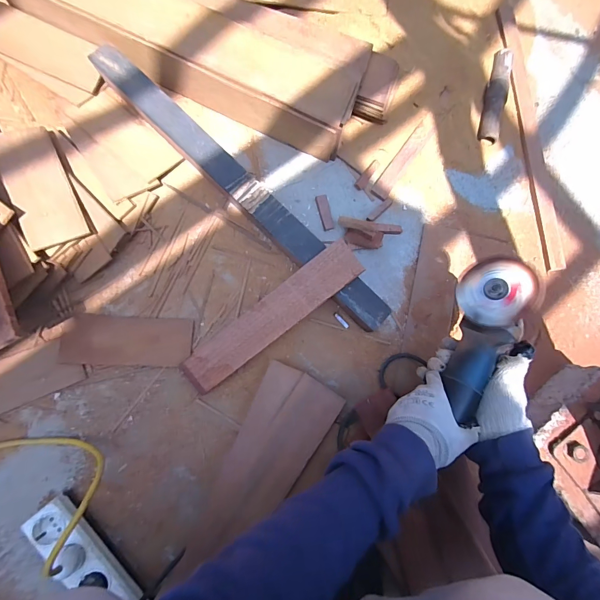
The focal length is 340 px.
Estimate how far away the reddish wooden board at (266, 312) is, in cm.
54.3
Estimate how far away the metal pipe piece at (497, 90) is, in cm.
66.2
